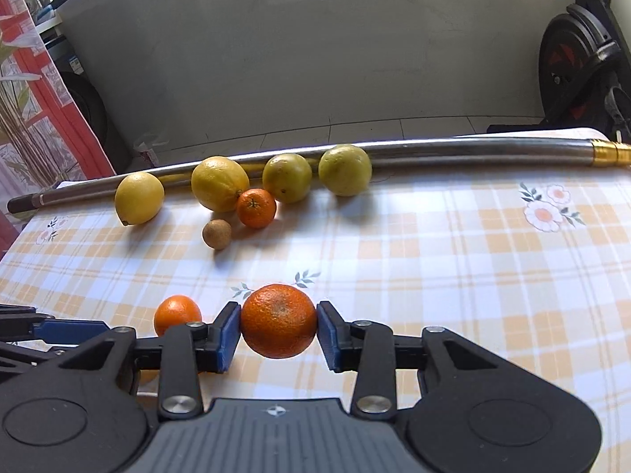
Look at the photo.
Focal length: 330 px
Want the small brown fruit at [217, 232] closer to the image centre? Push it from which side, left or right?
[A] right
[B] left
B
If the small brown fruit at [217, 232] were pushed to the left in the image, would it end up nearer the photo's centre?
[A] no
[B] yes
A
